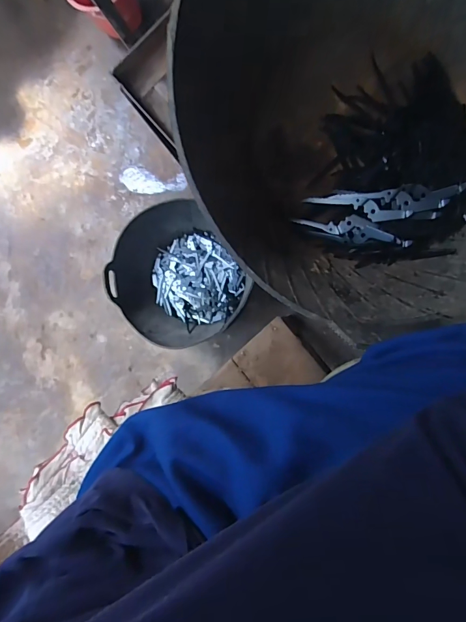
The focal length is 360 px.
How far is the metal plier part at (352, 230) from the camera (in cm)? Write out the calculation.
Edge pixels: (293, 220), (412, 241)
Actual span ≈ 16.7 cm
Apparent span = √((412 − 293)² + (241 − 220)²) = 121 px
Distance = focal length × actual span ÷ apparent span = 360 × 16.7 ÷ 121 = 49.7 cm
